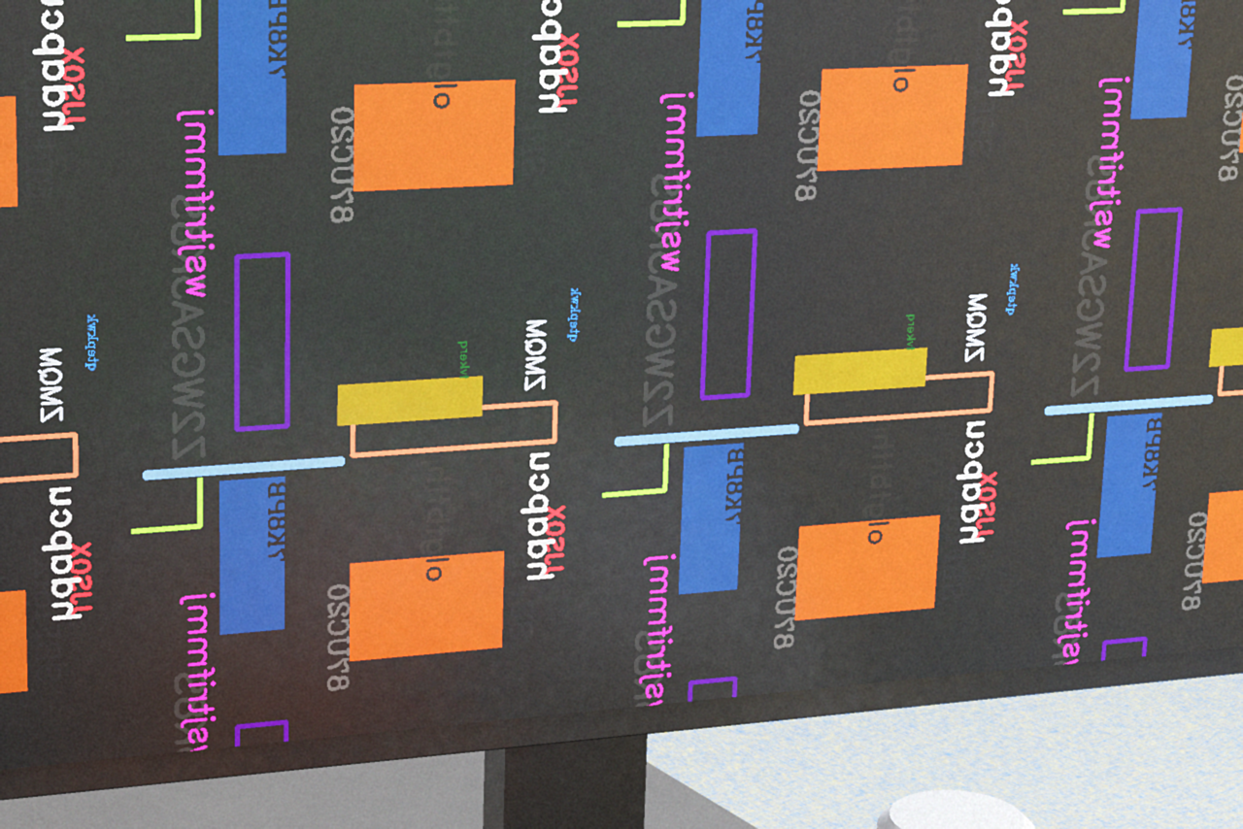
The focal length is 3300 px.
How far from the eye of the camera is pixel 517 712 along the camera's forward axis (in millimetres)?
1187

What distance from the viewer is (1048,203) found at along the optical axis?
3.939 ft

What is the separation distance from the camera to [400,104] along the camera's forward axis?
1108 millimetres

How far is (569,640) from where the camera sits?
1.186 m

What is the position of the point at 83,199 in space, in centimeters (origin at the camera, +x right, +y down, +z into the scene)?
(-17.6, -7.0, 108.2)

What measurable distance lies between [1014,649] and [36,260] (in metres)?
0.404

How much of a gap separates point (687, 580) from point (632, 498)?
4.0cm

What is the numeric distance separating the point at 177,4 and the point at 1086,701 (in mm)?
2987

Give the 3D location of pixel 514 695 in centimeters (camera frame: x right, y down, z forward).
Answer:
(-3.8, 10.1, 118.5)

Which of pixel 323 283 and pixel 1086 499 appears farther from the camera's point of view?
pixel 1086 499

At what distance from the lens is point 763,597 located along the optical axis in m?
1.207

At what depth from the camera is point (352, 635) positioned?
3.796ft

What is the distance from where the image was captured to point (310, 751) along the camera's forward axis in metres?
1.165

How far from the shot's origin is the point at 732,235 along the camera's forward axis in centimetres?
116.2

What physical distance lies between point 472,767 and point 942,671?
306 millimetres

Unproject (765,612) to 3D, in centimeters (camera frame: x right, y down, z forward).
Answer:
(5.3, 7.2, 120.9)

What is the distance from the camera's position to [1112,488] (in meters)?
1.244

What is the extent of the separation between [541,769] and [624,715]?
0.037m

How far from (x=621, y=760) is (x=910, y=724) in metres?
2.663

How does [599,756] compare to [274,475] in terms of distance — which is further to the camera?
[599,756]
